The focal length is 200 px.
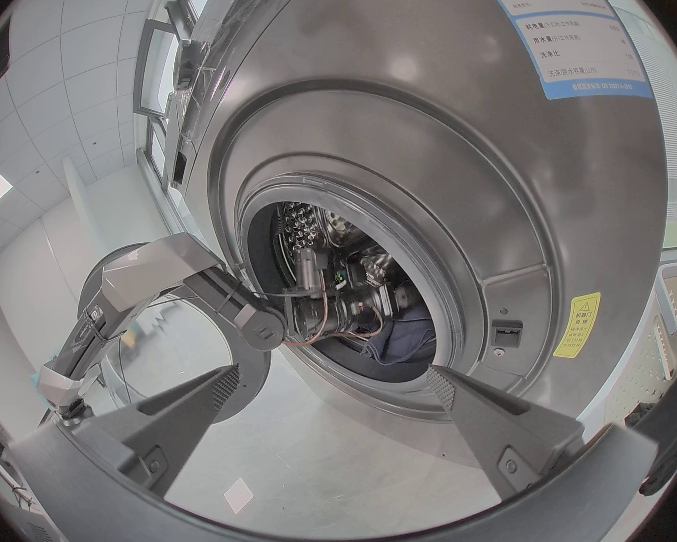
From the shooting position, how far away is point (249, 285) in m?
0.368

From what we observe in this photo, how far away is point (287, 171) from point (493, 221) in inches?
5.98

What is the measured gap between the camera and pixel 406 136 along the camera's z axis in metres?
0.090

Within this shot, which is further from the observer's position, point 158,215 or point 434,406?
point 158,215

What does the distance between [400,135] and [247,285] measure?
359mm

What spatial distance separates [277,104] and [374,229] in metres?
0.115

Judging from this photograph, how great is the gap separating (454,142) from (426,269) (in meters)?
0.078

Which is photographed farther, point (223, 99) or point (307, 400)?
point (307, 400)

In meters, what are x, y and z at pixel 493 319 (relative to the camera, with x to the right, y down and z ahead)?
(0.107, 0.034, 0.119)

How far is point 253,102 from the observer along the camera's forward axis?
12.0 cm

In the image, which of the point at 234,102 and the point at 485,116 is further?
the point at 234,102

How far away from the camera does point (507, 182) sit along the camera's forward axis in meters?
0.072

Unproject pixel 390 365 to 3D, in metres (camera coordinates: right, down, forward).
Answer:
(0.082, 0.147, 0.296)

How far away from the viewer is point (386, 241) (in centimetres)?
13.3

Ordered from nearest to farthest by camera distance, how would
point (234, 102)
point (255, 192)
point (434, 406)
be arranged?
point (234, 102) < point (255, 192) < point (434, 406)

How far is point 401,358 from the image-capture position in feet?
0.940

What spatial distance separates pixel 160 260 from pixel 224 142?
14.9cm

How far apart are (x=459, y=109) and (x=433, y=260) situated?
87 mm

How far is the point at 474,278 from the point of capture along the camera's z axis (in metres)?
0.115

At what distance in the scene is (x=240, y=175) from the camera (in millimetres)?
196

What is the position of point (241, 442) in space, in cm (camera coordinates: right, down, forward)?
(-33.5, 61.5, 54.2)

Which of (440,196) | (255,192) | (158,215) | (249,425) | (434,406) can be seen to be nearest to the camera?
(440,196)

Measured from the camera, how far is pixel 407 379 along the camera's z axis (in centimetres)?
23.4
